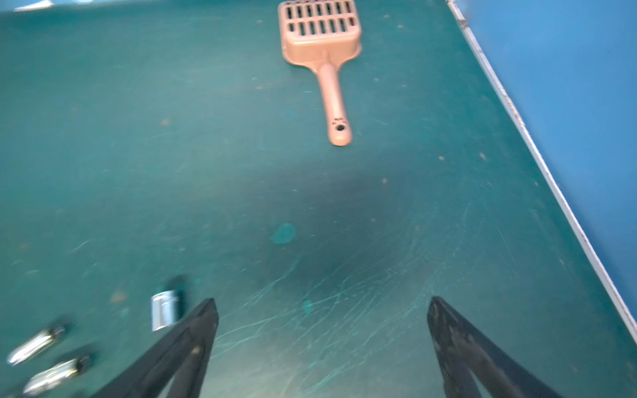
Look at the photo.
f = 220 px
In gripper coordinates, how is the scoop at pixel (323, 51) offset from the fingertips? It's 0.2 inches right, 4.2 inches up and 8.5 inches forward.
